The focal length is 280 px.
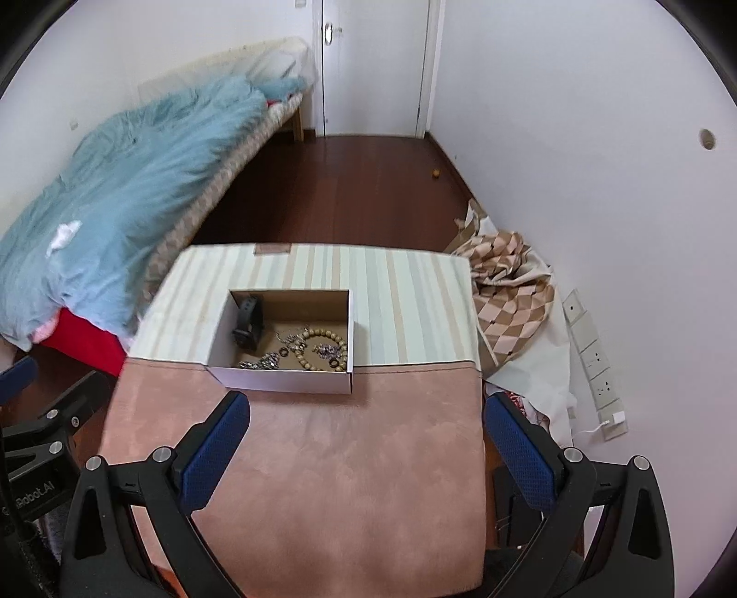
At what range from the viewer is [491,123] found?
1048mm

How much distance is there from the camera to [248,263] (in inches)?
19.76

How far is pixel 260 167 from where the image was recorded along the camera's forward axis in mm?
1716

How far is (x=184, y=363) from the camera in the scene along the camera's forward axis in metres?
0.373

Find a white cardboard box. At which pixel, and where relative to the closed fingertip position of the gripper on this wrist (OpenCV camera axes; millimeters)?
[286, 381], offset (-97, 45, 197)

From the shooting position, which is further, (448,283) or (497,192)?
(497,192)

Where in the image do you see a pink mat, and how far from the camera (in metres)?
(332, 460), 0.310 metres

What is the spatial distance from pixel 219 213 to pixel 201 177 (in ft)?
2.727

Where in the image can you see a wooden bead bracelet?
(323, 347)

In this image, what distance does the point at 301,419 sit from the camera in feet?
1.113

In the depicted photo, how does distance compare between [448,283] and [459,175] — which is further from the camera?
[459,175]

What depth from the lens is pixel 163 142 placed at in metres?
0.664

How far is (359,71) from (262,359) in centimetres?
233.4

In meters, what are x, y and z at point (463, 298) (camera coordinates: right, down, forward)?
(0.169, -0.025, 0.475)

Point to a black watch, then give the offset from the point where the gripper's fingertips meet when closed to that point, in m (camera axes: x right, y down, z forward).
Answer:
(249, 324), offset (-0.157, -0.020, 0.229)

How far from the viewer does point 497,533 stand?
1.784ft

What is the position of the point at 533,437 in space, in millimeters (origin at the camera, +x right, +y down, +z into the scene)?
(55, 41, 76)

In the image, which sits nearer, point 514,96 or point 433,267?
point 433,267

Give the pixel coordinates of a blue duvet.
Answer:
[115,184]

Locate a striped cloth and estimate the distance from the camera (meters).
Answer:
(406, 295), 0.467 meters

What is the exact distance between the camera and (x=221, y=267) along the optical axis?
49.4 cm

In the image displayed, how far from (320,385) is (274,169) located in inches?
71.13

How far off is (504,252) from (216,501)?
923 millimetres
